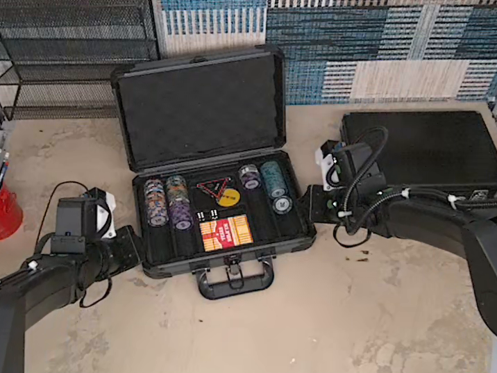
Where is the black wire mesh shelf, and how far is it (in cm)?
(19, 12), 106.2 cm
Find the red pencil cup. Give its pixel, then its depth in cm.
(3, 212), 96.6 cm
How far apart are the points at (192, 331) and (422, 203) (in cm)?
44.8
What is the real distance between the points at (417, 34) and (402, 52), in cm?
5.3
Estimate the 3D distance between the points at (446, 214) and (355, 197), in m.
0.19
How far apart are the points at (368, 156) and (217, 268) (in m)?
0.34
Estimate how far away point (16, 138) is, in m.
1.20
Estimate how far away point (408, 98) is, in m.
1.27
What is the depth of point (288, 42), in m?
1.14
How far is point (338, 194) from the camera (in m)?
0.89
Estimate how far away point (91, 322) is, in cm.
91.2
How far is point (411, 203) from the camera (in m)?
0.70
